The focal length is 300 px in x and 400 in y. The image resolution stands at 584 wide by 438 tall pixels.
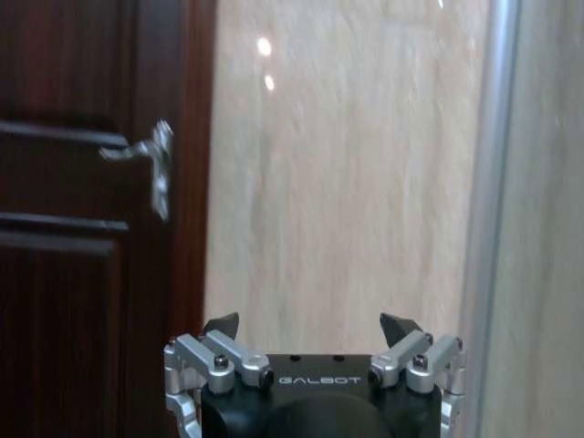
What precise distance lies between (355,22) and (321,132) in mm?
158

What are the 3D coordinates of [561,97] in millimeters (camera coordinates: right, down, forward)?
(524, -186, 581)

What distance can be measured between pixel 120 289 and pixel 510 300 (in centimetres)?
77.7

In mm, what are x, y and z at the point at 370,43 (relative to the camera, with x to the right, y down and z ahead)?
(135, -241, 529)

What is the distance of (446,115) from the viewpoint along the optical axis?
0.541 metres

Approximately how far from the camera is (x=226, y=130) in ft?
1.709

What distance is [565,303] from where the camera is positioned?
23.24 inches

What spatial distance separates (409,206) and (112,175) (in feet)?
1.874

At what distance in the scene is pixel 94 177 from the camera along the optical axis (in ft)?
1.906

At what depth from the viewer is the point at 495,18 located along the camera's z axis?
524 mm

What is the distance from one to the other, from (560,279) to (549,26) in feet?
1.213

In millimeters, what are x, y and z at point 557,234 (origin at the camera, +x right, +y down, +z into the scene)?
(523, 16, 589)

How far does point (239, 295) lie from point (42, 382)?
0.438 metres

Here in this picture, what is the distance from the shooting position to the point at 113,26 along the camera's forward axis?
577mm

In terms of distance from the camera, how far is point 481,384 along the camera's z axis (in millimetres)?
570

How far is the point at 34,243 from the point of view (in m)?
0.577

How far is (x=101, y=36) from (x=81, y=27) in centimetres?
3.8

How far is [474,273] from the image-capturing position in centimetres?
54.3
